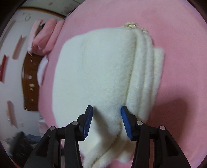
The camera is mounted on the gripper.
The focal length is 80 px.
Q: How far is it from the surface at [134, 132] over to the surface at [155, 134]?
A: 0.023 m.
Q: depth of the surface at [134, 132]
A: 0.065 m.
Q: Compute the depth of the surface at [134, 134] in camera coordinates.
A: 0.063 m.
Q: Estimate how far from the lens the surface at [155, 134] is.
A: 0.056 m.
